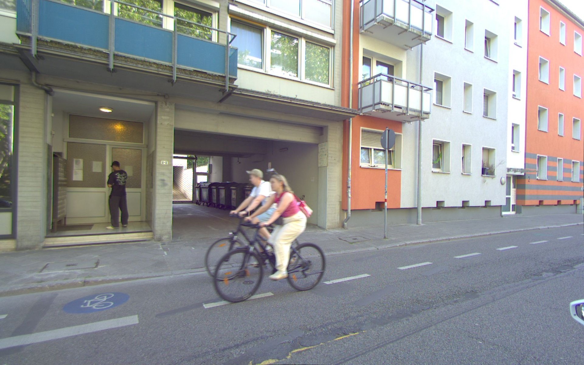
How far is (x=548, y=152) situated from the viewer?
60.5 feet

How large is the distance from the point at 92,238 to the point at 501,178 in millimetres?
17571

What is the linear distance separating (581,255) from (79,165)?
522 inches

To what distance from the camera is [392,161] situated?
1185cm

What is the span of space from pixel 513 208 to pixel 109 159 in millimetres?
19866

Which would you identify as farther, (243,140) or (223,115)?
(243,140)

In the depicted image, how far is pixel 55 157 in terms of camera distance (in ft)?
27.3

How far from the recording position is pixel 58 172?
8347mm

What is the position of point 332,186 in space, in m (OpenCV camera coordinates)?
(1.29, 0.05, 10.21)

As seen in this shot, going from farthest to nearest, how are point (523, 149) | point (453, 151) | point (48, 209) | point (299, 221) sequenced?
point (523, 149), point (453, 151), point (48, 209), point (299, 221)

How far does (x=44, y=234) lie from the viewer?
6626mm

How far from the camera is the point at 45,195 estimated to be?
6.76 m

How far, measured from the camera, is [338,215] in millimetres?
10335

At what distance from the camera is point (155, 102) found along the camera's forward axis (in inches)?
292

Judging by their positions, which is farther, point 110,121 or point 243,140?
point 243,140

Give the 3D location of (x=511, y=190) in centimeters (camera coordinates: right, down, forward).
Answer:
(1237, 32, 1707)

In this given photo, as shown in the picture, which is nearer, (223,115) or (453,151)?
(223,115)

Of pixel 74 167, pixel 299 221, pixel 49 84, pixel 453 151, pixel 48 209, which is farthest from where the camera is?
pixel 453 151

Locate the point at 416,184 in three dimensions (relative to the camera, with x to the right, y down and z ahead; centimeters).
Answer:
(485, 0, 1184)

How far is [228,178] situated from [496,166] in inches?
596

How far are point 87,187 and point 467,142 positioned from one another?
600 inches

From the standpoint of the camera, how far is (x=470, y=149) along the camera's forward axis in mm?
14053

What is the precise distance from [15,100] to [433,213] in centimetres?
1399
